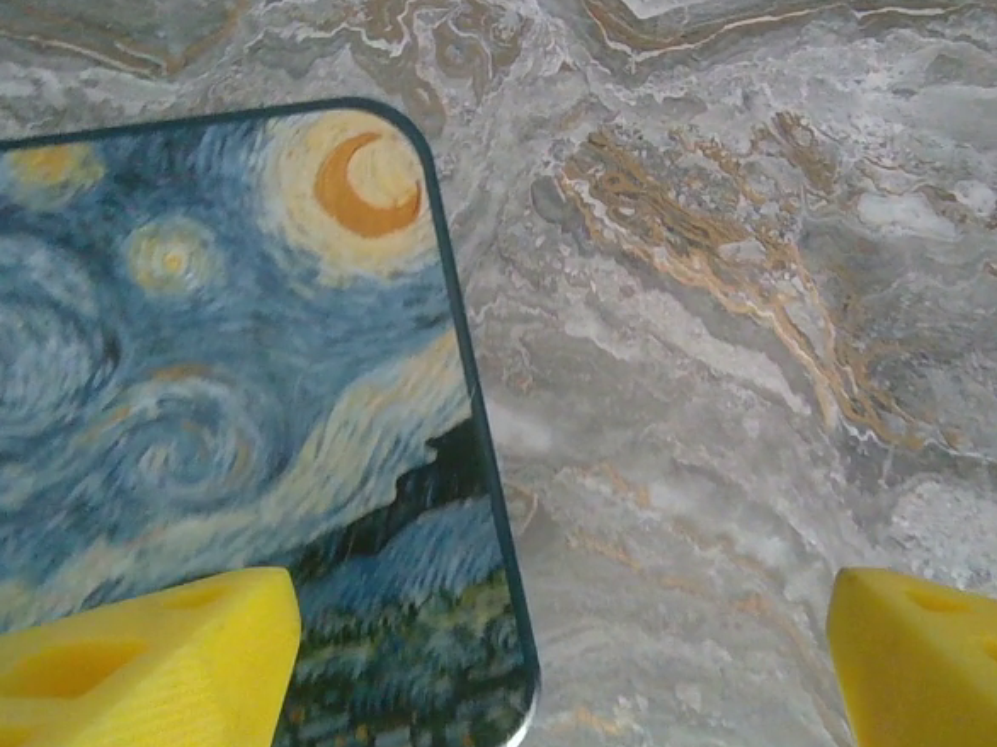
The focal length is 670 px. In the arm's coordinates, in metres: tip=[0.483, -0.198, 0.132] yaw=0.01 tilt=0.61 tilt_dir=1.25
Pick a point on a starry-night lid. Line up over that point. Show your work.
Starry-night lid: pixel (205, 405)
Where the gripper would land: (514, 557)
Error right in the picture ~ -0.056 m
Error up in the picture ~ 0.029 m
Picture right, in the arm's axes = (cos(yaw), sin(yaw)) = (cos(0.01), sin(0.01)) = (1.000, 0.010)
Picture up, in the arm's axes = (-sin(yaw), cos(yaw)) = (-0.010, 1.000)
Move = error right * picture right + error up * picture up = -0.056 * (1.000, 0.010) + 0.029 * (-0.010, 1.000) = (-0.056, 0.028) m
Target = tip + move = (0.483, -0.198) + (-0.056, 0.028) = (0.427, -0.170) m
Length of the move = sqrt((-0.056)**2 + 0.028**2) = 0.063 m
Lined up before moving (within 0.02 m)? 0.063 >= 0.02, so no
